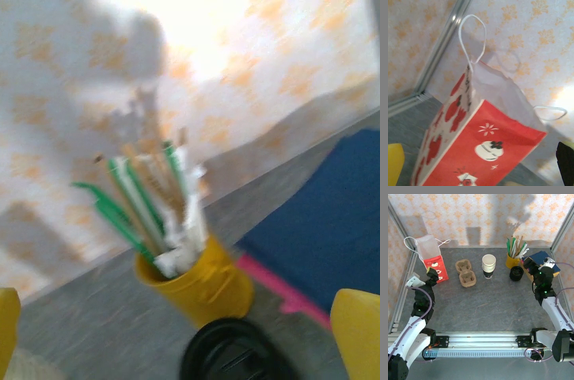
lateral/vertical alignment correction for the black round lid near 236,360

Right 53 mm and down 183 mm.

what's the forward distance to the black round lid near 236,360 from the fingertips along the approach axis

Around 108 mm.

